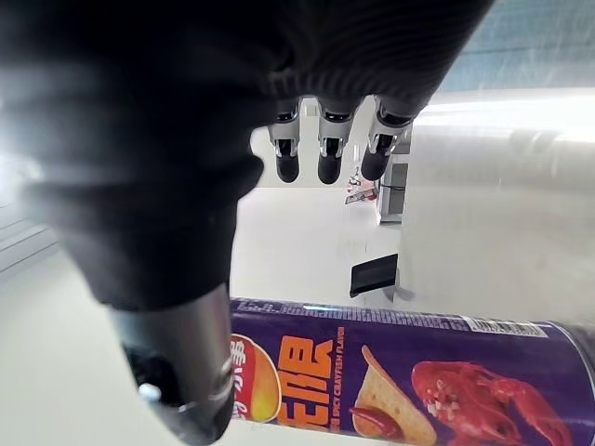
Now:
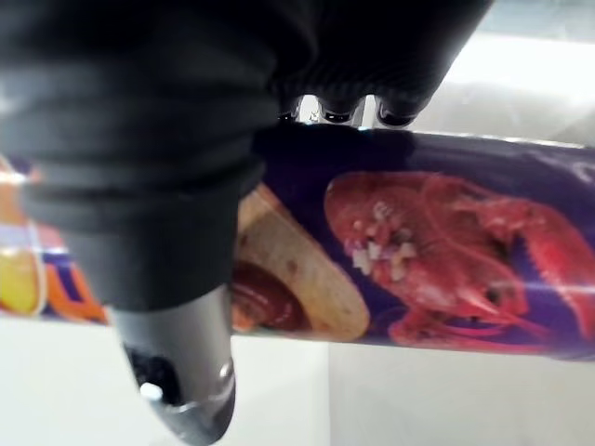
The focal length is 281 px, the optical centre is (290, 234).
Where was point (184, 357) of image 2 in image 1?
on the gripper
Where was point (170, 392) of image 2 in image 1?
on the gripper
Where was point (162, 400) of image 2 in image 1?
on the gripper
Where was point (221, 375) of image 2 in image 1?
on the gripper
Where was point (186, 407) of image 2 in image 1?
on the gripper
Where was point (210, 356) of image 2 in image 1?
on the gripper
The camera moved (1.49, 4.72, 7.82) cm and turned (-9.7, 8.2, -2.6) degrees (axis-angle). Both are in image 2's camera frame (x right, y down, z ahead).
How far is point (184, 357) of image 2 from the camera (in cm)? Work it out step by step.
In image 1: it moves with the camera, so can't triangulate
Depth ≈ 6.1 cm
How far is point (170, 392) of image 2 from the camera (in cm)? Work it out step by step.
In image 1: it moves with the camera, so can't triangulate
Depth ≈ 6.4 cm
